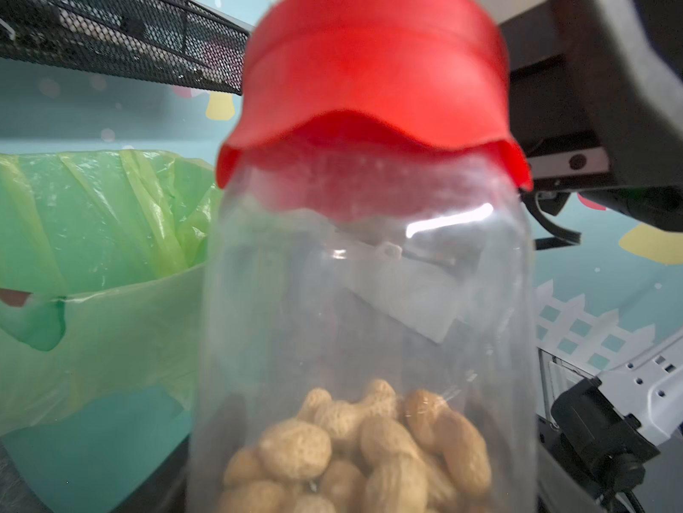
1. Find the distance between point (122, 260) and the camera. Report lengths in inches.
The camera is 11.4in from point (122, 260).
2. Camera distance of point (681, 374) in inches?
Depth: 11.2in.
3. What distance is point (677, 349) from the camera at in inches?
Maybe 11.5in.
